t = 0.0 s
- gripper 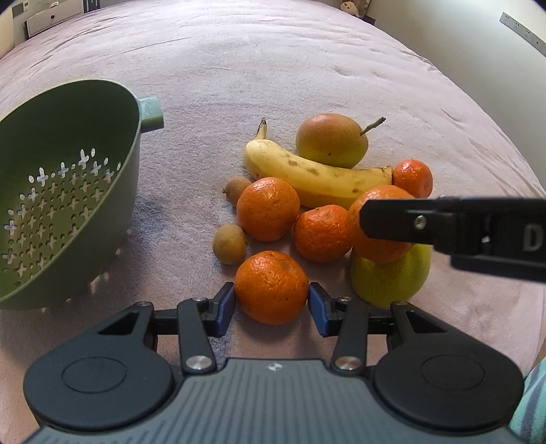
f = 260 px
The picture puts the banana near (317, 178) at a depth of 19.8 centimetres.
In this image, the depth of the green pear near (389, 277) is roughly 15.4 centimetres.
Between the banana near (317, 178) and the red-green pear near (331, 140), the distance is 3.9 centimetres.
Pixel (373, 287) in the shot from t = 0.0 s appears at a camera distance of 16.1 centimetres.
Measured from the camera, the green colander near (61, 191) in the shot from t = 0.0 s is 18.0 centimetres away.
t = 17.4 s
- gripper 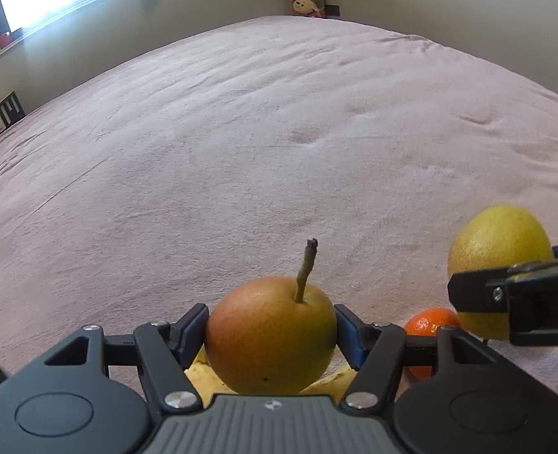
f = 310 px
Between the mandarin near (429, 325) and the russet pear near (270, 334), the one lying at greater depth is the mandarin.
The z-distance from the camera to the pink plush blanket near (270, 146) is 37.8 centimetres.
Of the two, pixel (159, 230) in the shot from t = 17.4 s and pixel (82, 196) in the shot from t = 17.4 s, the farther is pixel (82, 196) in the shot from t = 17.4 s.
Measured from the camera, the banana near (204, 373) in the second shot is 17.6 centimetres away.
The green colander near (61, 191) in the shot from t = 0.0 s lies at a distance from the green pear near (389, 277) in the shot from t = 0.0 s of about 29.1 centimetres.
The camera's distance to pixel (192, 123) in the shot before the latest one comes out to 25.2 centimetres.
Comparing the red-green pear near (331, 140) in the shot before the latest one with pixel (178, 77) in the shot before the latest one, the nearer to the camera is the red-green pear near (331, 140) in the shot before the latest one.
